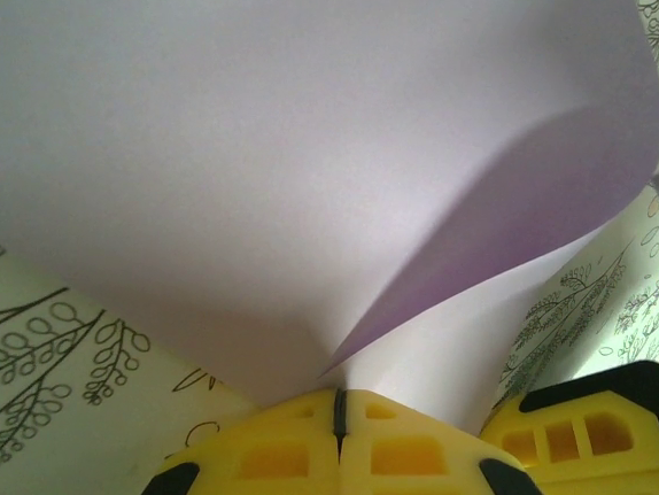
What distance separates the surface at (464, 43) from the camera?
roughly 8.1 centimeters

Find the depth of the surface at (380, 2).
roughly 6.9 centimeters

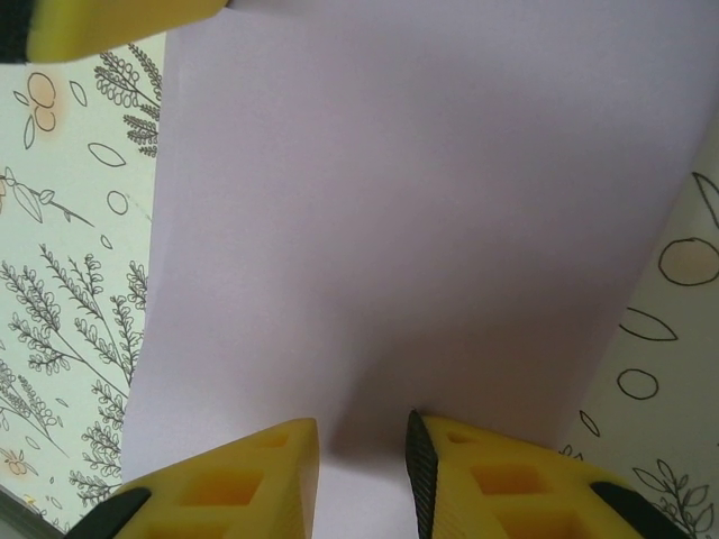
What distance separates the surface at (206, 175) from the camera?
roughly 9.5 centimeters

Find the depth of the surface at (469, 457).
roughly 7.1 centimeters

